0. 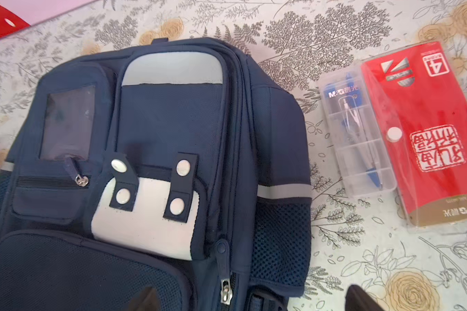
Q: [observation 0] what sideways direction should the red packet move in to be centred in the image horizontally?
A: Left
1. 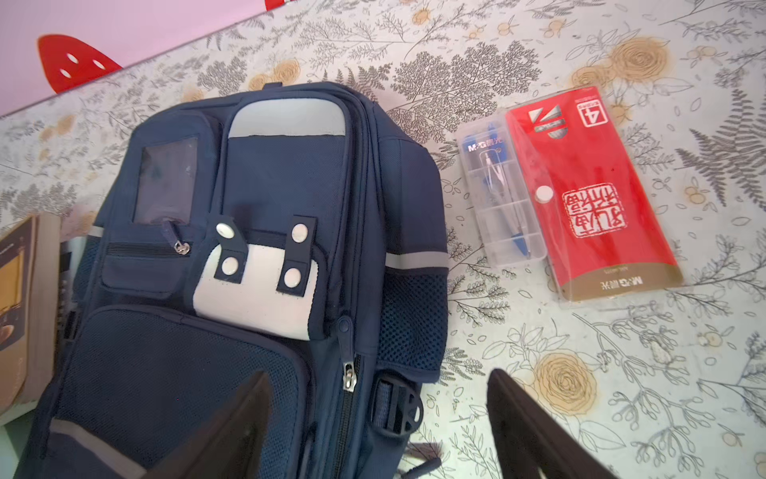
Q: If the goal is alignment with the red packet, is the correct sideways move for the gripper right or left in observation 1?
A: Right
